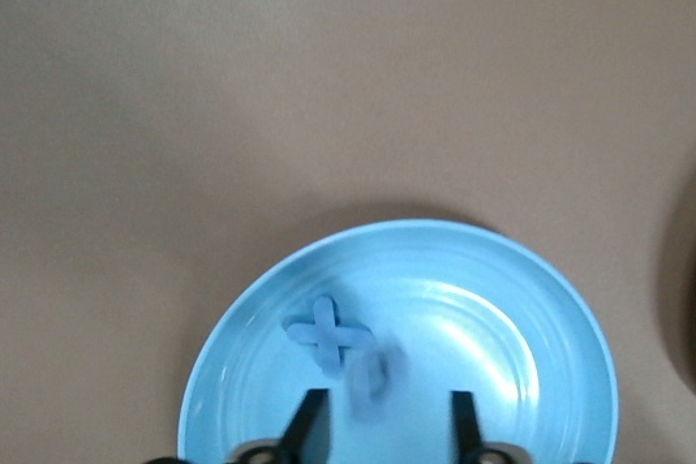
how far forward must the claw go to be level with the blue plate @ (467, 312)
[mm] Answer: about 79 mm
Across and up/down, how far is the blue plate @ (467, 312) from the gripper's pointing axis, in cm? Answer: right: 3.2 cm and up: 2.2 cm
